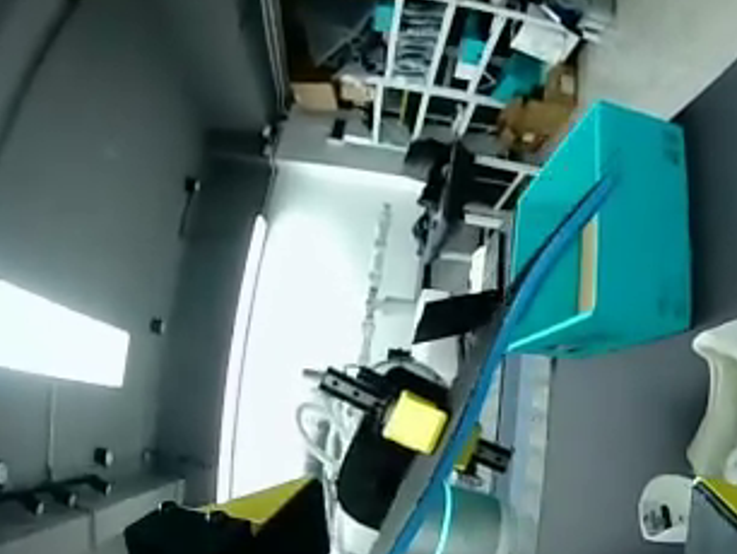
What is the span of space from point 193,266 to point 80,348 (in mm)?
3176

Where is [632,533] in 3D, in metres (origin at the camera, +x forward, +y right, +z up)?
(0.564, 0.344, -0.359)

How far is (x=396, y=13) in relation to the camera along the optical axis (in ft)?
10.654

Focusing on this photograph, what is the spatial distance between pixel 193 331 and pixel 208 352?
0.896 ft

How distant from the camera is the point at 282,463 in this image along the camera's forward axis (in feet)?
15.485

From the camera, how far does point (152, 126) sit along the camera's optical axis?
407.2cm

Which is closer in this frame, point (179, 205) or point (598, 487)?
point (598, 487)

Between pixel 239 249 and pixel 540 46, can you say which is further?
pixel 239 249

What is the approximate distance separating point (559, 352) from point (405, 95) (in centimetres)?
434.3

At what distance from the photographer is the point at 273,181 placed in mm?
5387

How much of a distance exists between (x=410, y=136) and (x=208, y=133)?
7.395 feet

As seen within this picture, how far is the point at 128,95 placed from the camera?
353.2 cm

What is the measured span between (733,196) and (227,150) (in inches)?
217.56

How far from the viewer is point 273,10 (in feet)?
13.501

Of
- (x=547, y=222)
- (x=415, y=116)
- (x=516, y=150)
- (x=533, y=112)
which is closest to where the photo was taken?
(x=547, y=222)

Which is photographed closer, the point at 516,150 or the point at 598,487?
the point at 598,487

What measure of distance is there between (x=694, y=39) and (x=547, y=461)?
1994 millimetres

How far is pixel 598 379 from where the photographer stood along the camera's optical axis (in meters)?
0.766

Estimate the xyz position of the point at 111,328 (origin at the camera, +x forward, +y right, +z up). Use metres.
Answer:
(2.361, -1.341, -0.237)

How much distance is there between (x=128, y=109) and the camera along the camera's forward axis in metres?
3.602

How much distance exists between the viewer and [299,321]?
503.2 cm

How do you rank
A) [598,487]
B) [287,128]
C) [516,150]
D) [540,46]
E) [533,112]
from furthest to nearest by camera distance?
[287,128] → [516,150] → [533,112] → [540,46] → [598,487]

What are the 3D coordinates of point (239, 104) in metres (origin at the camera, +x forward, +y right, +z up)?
(4.947, -1.409, 1.744)
